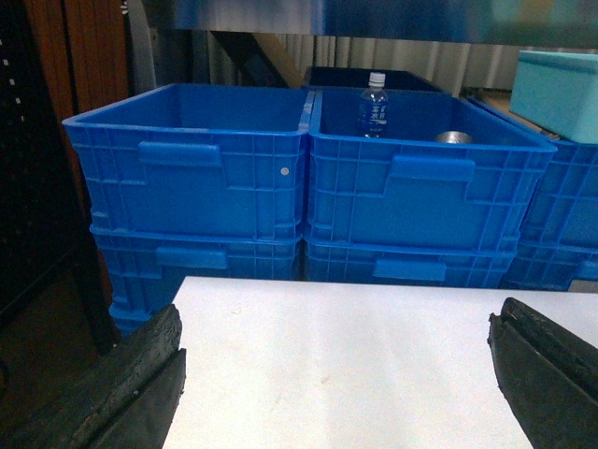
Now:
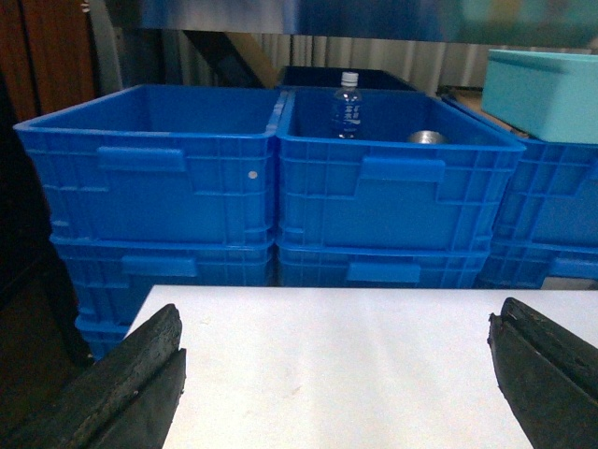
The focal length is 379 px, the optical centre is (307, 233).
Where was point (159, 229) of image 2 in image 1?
[192, 222]
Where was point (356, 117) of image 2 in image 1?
[382, 117]
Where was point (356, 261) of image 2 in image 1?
[382, 258]
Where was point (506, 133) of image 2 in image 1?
[536, 134]
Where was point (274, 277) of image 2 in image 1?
[300, 271]
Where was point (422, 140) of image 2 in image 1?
[450, 140]
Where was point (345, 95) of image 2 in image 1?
[372, 96]
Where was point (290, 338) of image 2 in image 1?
[317, 330]
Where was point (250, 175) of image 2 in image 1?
[283, 171]
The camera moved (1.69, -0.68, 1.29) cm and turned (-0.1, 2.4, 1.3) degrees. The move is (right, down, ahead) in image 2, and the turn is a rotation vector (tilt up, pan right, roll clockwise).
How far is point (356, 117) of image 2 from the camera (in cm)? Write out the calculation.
Same point in image 1: (382, 117)
Lens distortion: small
With the camera's turn undone = (382, 117) rotated by (0.1, -2.4, -1.3) degrees = (363, 116)
Shift in x = 363 - 356 = 7 px, too small to triangulate
Depth ~ 77.1 cm
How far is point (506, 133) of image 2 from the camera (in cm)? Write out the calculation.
Same point in image 1: (536, 134)
Lens distortion: small
With the camera's turn undone = (536, 134) rotated by (0.1, -2.4, -1.3) degrees = (513, 131)
Shift in x = 513 - 506 = 7 px, too small to triangulate
Depth ~ 54.1 cm
